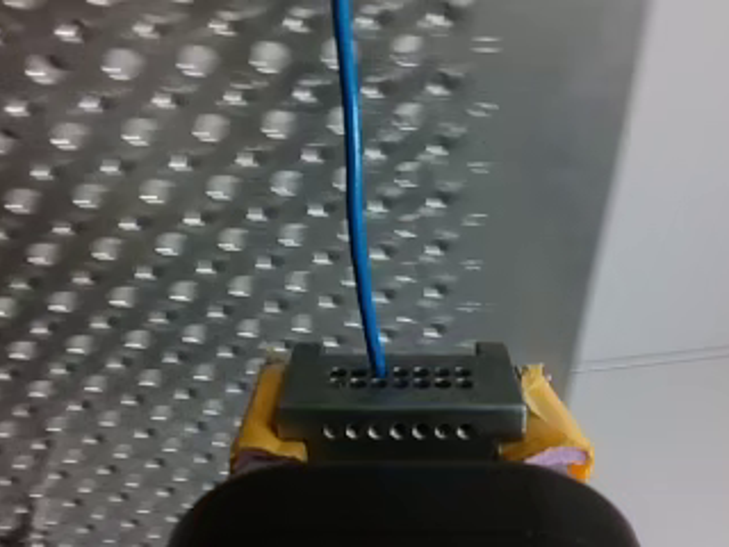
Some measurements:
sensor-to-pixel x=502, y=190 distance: 23.3 cm
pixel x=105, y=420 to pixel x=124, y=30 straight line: 15.8 cm
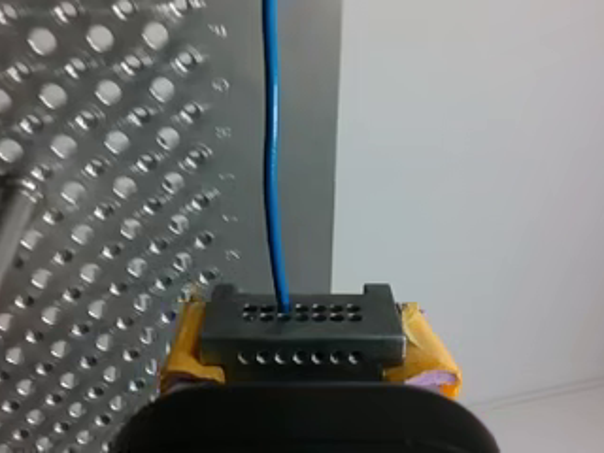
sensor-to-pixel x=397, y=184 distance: 102.8 cm
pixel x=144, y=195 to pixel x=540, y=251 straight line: 112.5 cm
